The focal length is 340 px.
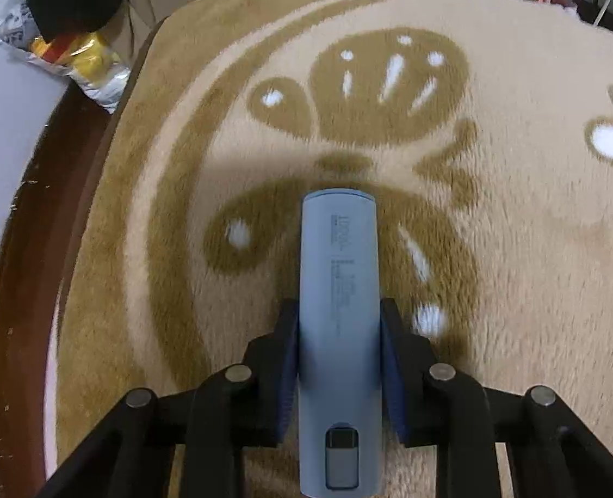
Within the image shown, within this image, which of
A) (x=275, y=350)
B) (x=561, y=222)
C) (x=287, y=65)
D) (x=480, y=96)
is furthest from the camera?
(x=287, y=65)

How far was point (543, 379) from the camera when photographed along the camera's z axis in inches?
3.84

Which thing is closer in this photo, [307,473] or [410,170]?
[307,473]

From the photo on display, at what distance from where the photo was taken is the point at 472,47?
0.154 m

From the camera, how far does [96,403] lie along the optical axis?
0.428ft

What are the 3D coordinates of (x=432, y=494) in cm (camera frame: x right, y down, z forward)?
(4.3, 9.2, 9.3)

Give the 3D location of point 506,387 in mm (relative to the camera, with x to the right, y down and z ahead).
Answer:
(71, 53, 100)

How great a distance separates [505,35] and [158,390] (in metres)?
0.276

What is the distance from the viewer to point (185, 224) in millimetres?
149

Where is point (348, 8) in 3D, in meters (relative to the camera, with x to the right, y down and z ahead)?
(0.025, -0.163, 0.185)

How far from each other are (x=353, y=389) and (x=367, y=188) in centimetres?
8.1

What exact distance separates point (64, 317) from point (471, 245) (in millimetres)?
210

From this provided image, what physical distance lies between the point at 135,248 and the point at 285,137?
93mm

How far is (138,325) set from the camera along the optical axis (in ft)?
0.454

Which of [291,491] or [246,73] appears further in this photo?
[246,73]

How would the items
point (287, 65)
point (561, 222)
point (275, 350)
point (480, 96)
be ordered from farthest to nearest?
point (287, 65), point (480, 96), point (561, 222), point (275, 350)

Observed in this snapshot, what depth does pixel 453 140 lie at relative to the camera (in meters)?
0.138

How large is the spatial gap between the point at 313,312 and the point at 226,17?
224 mm

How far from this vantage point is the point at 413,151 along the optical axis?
14.2cm

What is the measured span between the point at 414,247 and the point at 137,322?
126 millimetres

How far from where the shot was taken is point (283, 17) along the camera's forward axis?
7.53 inches

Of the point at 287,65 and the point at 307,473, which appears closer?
the point at 307,473

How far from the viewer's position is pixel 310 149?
0.491 ft
